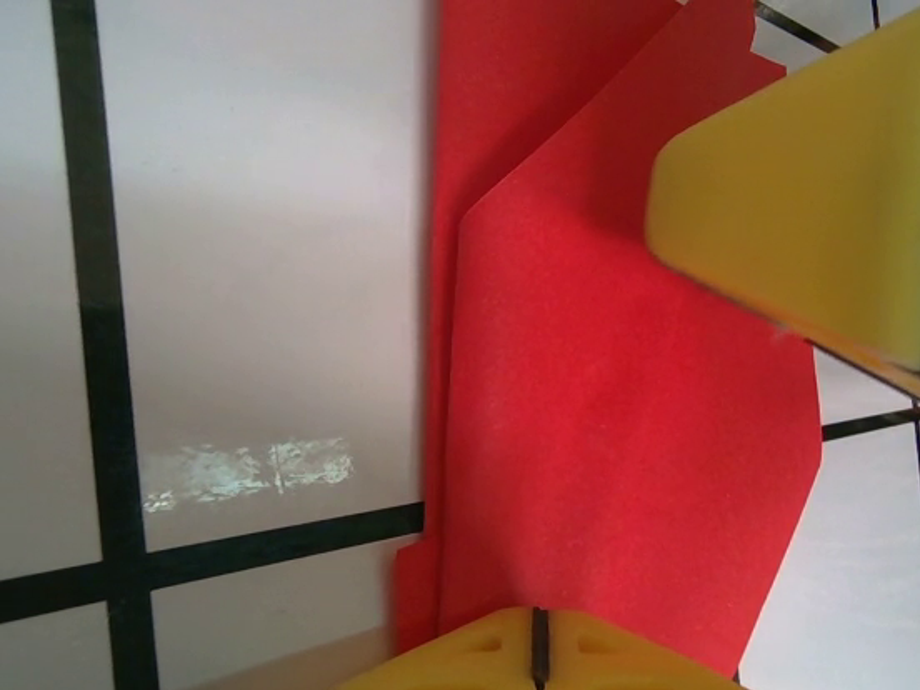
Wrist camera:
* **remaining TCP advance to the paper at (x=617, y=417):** 2.7 cm.
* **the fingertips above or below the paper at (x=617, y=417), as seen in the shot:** Below.
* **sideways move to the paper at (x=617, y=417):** Right 1.3 cm.
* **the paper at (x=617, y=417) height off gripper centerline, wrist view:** Up 2.2 cm.
